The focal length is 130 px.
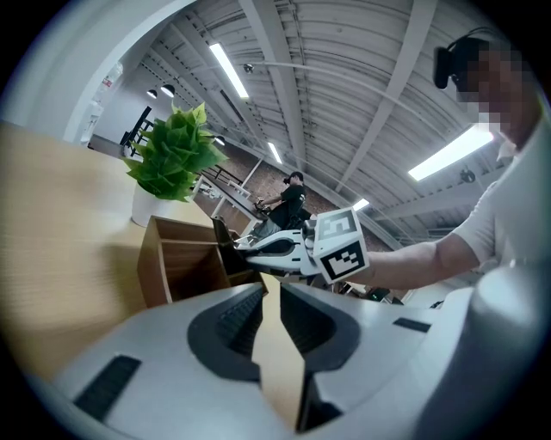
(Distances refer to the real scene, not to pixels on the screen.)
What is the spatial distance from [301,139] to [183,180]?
3625mm

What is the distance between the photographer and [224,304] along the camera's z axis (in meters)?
0.067

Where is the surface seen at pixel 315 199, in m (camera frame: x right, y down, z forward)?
(1.490, -0.711, 4.541)

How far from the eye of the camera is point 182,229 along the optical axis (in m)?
0.203

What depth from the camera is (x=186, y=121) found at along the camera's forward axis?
17.5 centimetres

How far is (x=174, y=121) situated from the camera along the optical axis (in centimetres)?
17.2

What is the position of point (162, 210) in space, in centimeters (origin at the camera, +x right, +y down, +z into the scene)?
(-37.0, -2.8, 35.3)

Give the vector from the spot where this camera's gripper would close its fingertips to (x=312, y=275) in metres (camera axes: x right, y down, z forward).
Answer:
(0.046, 0.025, 0.059)

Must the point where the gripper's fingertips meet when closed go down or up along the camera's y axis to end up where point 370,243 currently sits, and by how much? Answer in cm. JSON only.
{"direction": "down", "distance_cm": 82.6}

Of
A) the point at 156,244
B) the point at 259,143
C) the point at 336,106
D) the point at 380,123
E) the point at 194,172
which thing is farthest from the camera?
the point at 259,143

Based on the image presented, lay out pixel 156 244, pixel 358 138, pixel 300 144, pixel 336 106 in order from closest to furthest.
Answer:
pixel 156 244, pixel 336 106, pixel 358 138, pixel 300 144

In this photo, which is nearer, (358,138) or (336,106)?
(336,106)

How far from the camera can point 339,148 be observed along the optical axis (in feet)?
8.484

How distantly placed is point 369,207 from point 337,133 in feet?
9.727

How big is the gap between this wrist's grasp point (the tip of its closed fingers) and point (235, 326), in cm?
5.6

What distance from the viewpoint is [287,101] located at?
71.60 inches

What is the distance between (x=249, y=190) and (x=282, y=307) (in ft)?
16.640

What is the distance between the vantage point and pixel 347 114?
5.444 ft

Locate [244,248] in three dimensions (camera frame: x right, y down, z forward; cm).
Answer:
(-5.2, 5.3, 22.6)

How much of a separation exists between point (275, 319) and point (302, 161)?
14.945ft

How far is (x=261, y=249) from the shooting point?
0.769 ft

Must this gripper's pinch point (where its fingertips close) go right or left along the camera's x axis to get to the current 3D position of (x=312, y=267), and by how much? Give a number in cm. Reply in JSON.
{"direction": "right", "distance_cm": 4.6}

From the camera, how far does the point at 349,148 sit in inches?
93.62

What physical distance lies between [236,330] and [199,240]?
22.1 centimetres

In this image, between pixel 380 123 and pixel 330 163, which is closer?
pixel 380 123

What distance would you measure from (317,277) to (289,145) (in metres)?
4.598
